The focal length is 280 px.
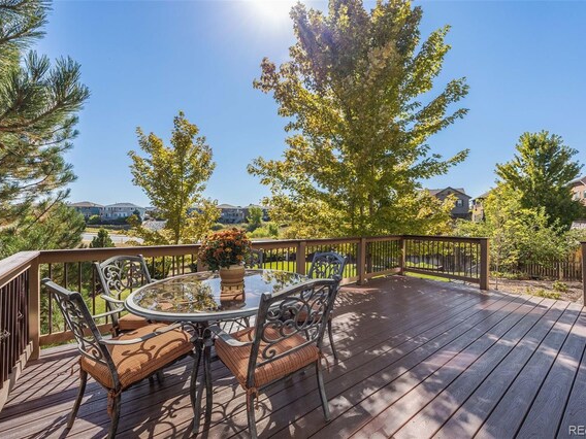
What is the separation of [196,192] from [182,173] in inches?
25.1

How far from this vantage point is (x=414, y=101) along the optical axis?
628 centimetres

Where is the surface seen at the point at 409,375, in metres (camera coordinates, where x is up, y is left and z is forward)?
(-1.33, -0.99, 2.33)

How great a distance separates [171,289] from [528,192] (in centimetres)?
1890

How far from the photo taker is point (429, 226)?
644 centimetres

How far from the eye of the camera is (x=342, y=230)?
6.52 m

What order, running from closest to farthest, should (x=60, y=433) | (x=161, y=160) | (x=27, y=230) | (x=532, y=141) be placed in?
1. (x=60, y=433)
2. (x=27, y=230)
3. (x=161, y=160)
4. (x=532, y=141)

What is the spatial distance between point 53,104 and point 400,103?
589 centimetres

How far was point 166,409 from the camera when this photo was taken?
1.98m

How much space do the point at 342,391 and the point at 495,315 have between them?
2973mm

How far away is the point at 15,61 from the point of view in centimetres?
276

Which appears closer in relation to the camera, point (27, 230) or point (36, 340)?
point (36, 340)

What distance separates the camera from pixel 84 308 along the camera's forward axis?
1.47 m

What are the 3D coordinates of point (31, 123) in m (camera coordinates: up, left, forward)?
(0.96, 2.58, 2.88)

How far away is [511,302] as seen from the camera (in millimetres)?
4404

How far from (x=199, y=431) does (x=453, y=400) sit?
176 cm

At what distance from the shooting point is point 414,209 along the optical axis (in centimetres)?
637

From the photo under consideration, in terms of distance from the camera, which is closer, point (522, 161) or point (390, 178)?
point (390, 178)

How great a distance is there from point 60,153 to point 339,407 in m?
4.73

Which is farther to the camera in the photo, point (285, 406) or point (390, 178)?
point (390, 178)

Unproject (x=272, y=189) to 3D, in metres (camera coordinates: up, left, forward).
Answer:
(0.75, 0.48, 6.86)

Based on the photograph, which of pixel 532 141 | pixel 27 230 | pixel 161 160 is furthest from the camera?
pixel 532 141

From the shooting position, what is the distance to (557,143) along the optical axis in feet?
46.0
